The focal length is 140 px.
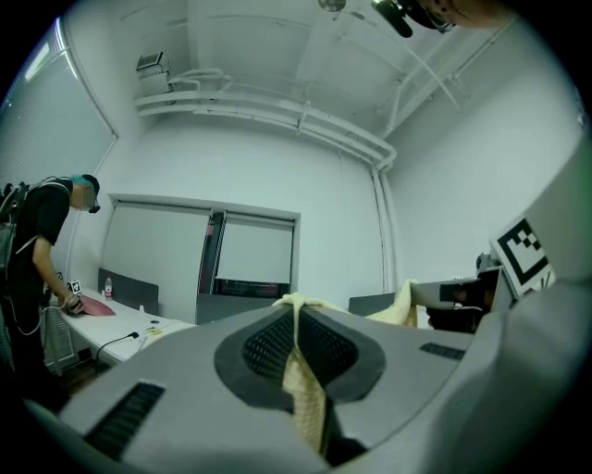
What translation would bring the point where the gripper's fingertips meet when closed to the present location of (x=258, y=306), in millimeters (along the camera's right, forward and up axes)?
(-278, 838, -464)

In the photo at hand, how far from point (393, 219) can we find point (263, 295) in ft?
5.97

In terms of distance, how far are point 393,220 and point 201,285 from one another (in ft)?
7.51

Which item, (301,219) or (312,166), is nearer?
(301,219)

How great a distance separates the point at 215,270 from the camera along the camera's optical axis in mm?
1133

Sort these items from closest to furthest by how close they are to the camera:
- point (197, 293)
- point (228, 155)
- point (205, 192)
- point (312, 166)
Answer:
point (197, 293)
point (205, 192)
point (228, 155)
point (312, 166)

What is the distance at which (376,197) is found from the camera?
170.7cm

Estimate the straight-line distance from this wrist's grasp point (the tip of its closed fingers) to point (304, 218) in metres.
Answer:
1.22

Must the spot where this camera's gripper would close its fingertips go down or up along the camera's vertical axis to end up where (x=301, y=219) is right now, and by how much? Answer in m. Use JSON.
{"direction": "up", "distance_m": 0.210}

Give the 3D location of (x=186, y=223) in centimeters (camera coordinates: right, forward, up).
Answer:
(-101.8, 111.5, 12.2)

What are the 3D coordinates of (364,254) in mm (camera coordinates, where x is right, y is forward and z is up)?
(752, 1417, -190)

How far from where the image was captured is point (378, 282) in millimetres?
1388

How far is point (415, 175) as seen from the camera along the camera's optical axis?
4.646 ft

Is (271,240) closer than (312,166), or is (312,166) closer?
(271,240)

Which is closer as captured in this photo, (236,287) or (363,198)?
(236,287)

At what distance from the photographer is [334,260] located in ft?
4.24

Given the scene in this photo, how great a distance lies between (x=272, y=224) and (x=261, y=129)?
48.43 inches

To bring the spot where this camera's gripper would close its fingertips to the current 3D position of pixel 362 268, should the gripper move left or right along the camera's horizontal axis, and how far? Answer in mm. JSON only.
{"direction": "right", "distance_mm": 689}

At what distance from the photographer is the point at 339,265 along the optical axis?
1293mm

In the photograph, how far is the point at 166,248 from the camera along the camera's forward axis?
39.69 inches

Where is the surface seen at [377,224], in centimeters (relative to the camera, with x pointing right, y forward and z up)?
(102.5, 159.0, 15.1)

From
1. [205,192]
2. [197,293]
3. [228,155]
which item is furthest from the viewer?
[228,155]

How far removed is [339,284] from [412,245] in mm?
1058

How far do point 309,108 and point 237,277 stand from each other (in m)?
1.80

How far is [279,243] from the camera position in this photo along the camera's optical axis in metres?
1.38

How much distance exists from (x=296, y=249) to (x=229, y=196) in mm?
777

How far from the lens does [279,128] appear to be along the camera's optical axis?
1550 millimetres
